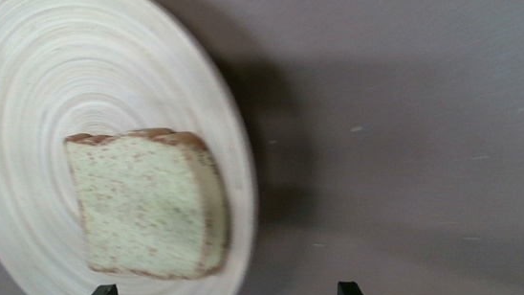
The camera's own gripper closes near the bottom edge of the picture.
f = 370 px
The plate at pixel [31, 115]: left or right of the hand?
Left

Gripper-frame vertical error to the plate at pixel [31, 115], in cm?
7.5 cm up

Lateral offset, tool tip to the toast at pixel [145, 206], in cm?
6.6 cm left

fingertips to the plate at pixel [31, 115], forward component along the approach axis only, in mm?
165 mm

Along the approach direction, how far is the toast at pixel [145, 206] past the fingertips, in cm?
10.7 cm

